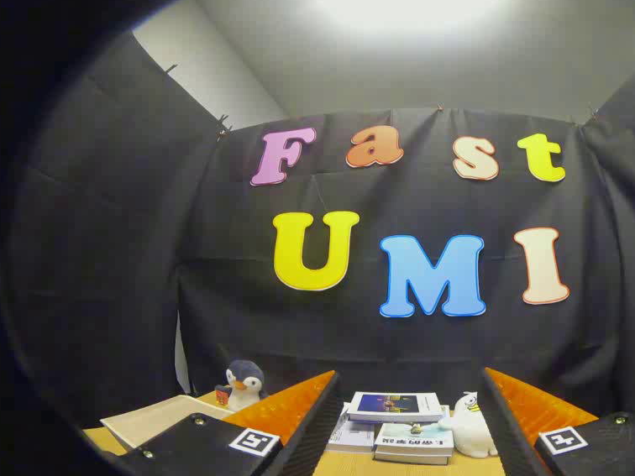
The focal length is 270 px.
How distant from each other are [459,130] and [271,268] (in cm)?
100.7

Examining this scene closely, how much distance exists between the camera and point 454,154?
954mm

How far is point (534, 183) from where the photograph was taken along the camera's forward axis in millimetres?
795

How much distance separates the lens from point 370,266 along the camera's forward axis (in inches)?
36.77

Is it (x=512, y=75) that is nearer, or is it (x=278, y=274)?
(x=278, y=274)

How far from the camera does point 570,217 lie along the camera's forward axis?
2.243 feet

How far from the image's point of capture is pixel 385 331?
33.60 inches

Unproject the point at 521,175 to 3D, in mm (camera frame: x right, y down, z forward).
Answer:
(749, -307, 826)

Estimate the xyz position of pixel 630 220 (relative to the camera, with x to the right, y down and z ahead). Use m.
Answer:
(1.069, -0.127, 0.496)

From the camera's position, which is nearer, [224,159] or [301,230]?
[301,230]

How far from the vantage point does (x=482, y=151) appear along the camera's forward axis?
0.919 m

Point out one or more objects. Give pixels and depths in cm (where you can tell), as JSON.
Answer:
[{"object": "pale cream tray-like form", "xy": [156, 421]}, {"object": "plush penguin", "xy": [244, 384], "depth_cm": 59.3}]

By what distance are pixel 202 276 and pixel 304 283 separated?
0.511m

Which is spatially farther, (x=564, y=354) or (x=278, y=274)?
(x=278, y=274)

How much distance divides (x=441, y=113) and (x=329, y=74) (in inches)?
53.66

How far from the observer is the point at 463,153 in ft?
3.092

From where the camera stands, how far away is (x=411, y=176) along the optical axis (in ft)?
3.230

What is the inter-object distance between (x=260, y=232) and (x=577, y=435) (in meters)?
1.138
